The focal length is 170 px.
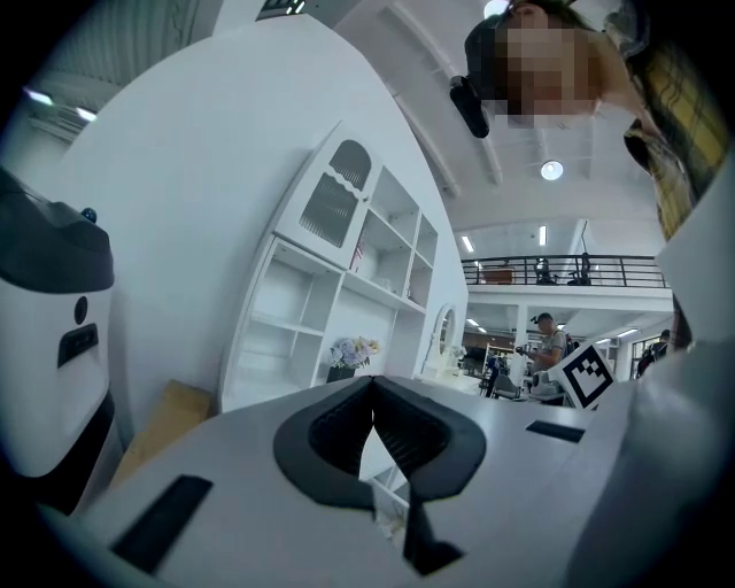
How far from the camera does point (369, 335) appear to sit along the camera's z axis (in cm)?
108.4

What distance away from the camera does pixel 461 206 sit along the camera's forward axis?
5.450m

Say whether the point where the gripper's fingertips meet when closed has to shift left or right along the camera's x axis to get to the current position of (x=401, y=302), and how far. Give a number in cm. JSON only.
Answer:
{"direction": "right", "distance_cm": 17.3}

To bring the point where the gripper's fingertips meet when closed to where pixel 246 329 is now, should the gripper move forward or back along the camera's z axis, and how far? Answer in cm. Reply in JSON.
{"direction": "forward", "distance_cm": 31.5}

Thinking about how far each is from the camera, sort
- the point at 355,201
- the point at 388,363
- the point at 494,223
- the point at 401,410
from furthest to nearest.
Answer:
1. the point at 494,223
2. the point at 388,363
3. the point at 355,201
4. the point at 401,410

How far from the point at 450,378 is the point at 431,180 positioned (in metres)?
2.219

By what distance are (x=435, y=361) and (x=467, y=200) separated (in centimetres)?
611.4

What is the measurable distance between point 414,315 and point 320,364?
690 millimetres

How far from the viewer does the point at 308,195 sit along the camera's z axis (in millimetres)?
523

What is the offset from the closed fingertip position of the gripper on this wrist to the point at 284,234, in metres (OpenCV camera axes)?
(-0.261, -0.224, 0.364)

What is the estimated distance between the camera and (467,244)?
5.738m

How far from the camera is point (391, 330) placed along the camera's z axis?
1.233m

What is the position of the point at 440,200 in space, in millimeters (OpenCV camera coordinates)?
(887, -1145, 1928)

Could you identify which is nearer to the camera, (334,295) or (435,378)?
(334,295)

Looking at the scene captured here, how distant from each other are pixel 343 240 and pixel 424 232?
2.824ft

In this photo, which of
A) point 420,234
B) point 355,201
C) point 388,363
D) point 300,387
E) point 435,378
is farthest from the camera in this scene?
point 435,378

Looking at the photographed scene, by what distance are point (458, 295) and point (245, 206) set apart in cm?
251.1

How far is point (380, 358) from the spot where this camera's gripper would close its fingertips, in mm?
1121

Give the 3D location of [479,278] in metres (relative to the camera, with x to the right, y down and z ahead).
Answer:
(3.219, -0.396, 4.565)

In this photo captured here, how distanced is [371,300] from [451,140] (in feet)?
18.822

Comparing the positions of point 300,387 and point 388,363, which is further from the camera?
point 388,363

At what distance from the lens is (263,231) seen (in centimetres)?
63.8

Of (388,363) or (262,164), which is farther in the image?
(388,363)

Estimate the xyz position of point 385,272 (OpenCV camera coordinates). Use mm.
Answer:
(100, -119, 1062)

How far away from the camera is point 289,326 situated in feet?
1.699

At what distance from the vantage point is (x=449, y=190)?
17.481 ft

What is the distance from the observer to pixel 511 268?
4171mm
